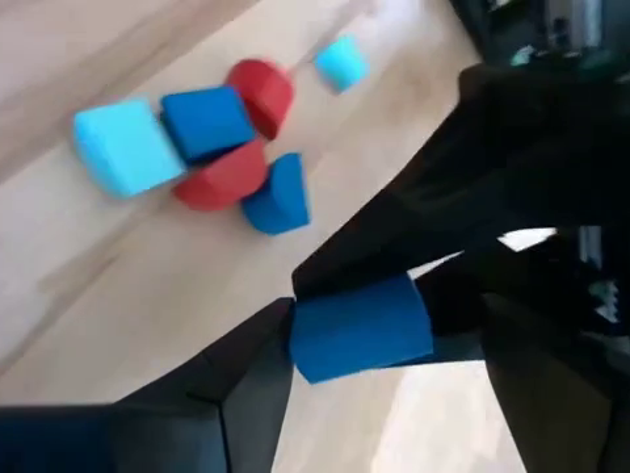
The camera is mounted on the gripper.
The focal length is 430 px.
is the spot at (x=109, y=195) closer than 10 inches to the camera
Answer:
yes
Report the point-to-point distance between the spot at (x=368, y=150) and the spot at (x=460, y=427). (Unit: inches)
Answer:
8.9
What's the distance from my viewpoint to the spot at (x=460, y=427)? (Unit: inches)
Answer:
12.8
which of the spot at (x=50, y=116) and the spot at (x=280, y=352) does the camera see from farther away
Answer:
spot at (x=50, y=116)
